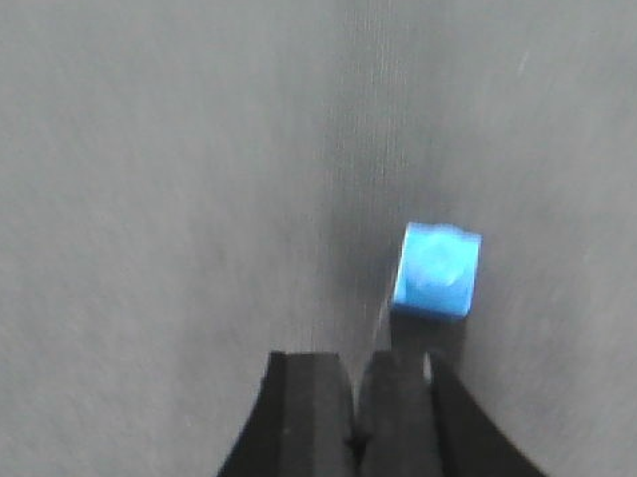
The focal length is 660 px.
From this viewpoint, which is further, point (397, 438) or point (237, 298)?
point (237, 298)

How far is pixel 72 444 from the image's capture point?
0.30 m

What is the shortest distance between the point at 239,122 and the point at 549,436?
21.0cm

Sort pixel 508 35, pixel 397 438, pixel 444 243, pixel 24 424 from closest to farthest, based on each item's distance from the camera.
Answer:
pixel 397 438, pixel 444 243, pixel 24 424, pixel 508 35

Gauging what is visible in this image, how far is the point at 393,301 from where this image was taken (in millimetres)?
303

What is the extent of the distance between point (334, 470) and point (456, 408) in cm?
2.2

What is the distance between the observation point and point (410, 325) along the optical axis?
1.005 ft

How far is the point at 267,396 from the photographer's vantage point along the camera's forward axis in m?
0.11

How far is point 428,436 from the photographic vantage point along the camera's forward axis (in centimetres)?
9.8

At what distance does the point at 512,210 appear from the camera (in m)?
0.32

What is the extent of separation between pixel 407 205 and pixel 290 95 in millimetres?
84

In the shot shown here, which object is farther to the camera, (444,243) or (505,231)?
(505,231)

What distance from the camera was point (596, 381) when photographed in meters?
0.29

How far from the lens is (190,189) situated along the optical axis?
333mm

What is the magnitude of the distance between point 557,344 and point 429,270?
0.07 metres

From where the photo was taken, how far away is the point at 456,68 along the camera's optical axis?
1.101 ft

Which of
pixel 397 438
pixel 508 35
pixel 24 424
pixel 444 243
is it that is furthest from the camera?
pixel 508 35

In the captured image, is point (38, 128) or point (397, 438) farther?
point (38, 128)

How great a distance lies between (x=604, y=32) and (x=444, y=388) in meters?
0.29

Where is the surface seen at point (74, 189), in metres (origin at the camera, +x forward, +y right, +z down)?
(0.338, -0.121, -0.025)

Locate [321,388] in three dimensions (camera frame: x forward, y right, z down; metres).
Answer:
(0.108, 0.000, 0.024)

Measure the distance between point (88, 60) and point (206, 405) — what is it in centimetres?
19.1

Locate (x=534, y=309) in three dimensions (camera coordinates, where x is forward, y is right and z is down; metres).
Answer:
(0.302, 0.100, 0.033)
